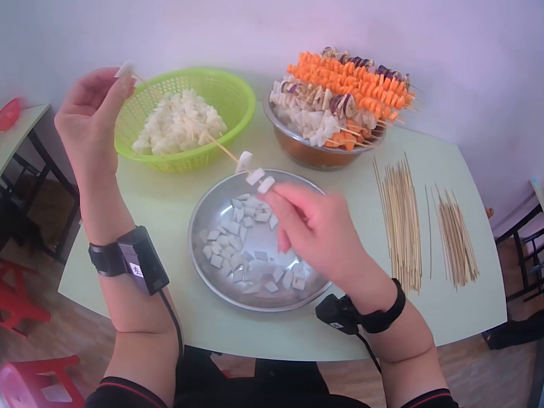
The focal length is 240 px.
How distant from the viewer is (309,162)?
1.528ft

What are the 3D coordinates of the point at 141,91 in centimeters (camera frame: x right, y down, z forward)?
(-31.4, -26.8, 46.5)

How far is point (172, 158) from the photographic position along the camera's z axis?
0.35 meters

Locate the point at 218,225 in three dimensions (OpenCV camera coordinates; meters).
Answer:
(-0.089, 0.036, 0.394)

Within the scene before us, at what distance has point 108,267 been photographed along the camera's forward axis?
0.661 feet

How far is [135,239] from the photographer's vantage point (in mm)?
188

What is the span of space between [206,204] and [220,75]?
1.064 feet

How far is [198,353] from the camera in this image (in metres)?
0.43

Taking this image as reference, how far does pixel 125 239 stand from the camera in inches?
7.44

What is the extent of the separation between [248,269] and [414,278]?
308 millimetres

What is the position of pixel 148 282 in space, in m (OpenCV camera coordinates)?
(-0.122, 0.080, 0.208)

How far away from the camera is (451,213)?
46.8 centimetres

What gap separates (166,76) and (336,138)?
415 mm

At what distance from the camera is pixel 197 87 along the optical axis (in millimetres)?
531

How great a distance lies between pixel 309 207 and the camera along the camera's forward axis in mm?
210

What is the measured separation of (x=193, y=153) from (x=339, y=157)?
276mm

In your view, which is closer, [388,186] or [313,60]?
[313,60]

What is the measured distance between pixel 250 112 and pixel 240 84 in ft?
0.37

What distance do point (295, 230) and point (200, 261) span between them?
0.617 ft
